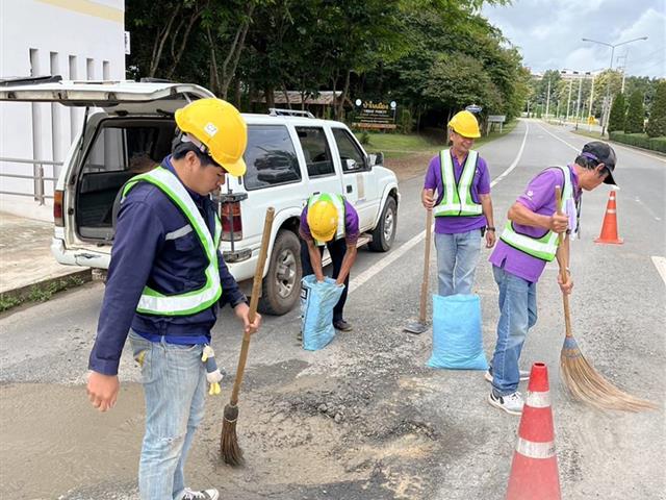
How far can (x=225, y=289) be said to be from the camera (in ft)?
9.54

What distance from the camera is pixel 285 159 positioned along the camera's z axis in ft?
19.9

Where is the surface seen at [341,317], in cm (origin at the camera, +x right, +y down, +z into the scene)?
(8, 61, 567)

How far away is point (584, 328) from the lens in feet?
19.2

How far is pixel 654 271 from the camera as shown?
27.0ft

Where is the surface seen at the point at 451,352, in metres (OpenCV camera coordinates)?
(0.90, 0.78, 4.79)

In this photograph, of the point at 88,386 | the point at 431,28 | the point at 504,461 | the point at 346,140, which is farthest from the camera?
the point at 431,28

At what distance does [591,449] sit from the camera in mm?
3686

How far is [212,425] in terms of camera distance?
388 cm

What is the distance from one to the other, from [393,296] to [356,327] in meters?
1.09

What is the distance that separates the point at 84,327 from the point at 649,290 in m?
6.16

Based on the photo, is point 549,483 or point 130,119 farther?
point 130,119

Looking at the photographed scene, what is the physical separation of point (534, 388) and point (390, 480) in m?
0.92

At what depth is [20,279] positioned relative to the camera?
21.8 ft

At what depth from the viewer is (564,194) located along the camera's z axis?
3.85 m

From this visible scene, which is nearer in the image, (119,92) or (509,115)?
(119,92)

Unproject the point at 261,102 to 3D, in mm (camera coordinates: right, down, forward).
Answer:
(-3629, -7497, 31812)

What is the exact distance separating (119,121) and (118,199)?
110cm

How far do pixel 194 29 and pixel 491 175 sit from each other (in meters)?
10.7

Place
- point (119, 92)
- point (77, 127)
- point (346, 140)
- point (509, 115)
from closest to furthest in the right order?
point (119, 92), point (346, 140), point (77, 127), point (509, 115)

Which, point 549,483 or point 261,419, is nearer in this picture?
point 549,483

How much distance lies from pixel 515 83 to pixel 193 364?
5737cm

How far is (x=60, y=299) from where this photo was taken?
21.6 feet
